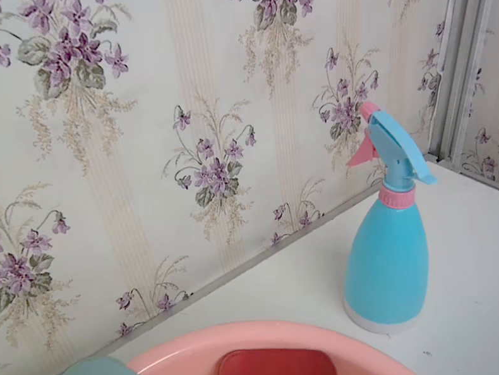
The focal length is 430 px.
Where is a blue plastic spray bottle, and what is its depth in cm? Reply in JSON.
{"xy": [388, 263], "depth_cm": 40.3}
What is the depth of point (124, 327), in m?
0.497
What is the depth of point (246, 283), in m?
0.524
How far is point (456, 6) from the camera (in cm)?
61.9
